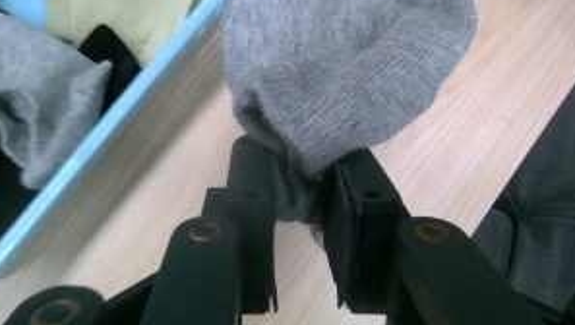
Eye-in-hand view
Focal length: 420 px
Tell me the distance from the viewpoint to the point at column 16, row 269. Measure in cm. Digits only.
22.5
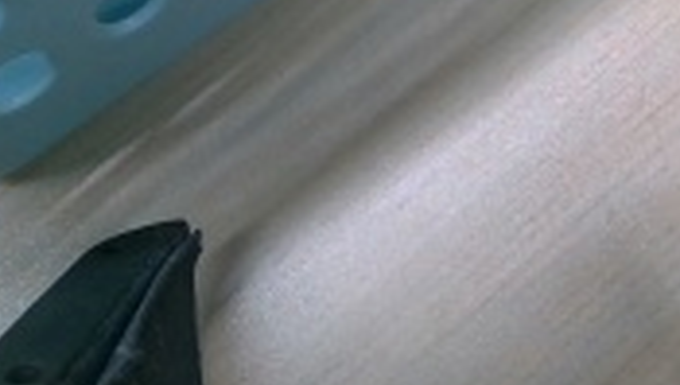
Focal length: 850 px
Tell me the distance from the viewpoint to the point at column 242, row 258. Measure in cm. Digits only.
11.4
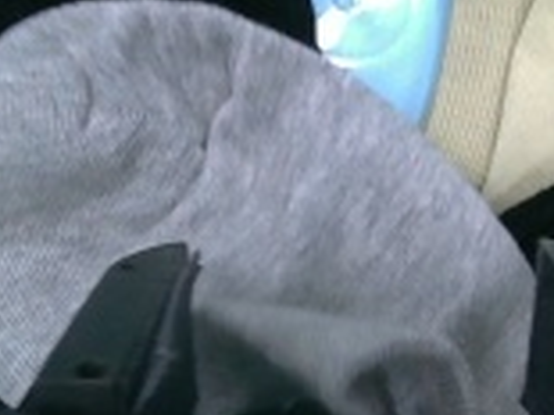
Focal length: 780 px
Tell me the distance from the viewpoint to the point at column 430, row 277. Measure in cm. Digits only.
10.7
